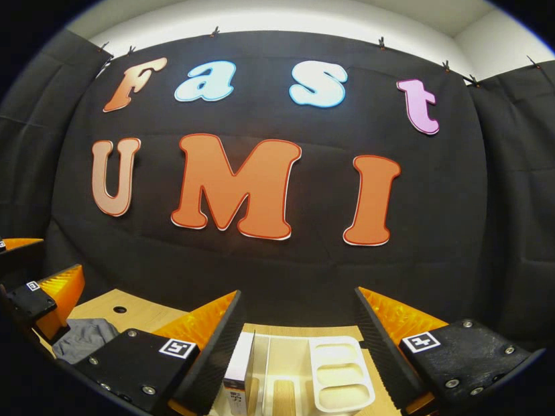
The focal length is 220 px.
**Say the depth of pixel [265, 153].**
About 58.8 cm.

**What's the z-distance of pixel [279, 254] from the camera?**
About 61.6 cm.

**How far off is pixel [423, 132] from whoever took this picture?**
About 58.1 cm.

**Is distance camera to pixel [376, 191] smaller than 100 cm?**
Yes.

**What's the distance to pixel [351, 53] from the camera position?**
About 58.4 cm.

